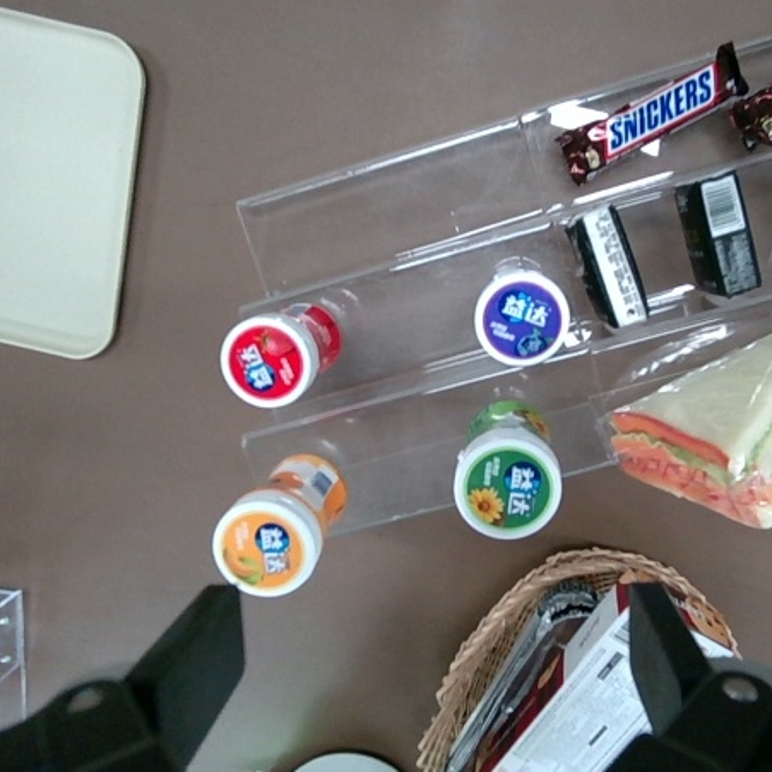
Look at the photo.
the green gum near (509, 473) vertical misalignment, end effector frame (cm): down 2.6
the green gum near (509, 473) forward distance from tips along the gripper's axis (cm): 17.8
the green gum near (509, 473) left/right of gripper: right
